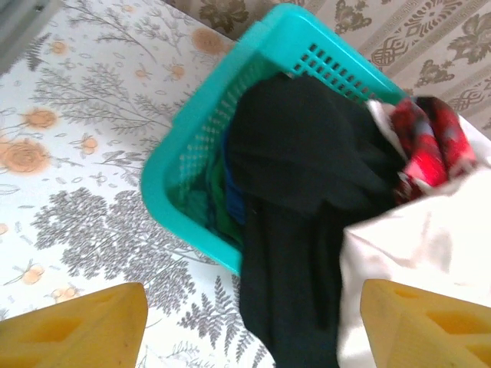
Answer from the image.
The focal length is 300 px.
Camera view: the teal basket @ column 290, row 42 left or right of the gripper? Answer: For the teal basket @ column 290, row 42, it's right.
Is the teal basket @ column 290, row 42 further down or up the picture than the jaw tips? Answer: In the picture, the teal basket @ column 290, row 42 appears further up.
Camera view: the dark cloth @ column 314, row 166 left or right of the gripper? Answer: For the dark cloth @ column 314, row 166, it's right.
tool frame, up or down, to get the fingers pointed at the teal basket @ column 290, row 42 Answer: Go up.
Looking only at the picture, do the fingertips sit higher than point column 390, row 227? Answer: No.
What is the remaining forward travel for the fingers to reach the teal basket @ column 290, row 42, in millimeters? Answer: Around 267 millimeters to go.
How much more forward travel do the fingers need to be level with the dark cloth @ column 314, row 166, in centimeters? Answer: That'd be 10.3 centimeters.
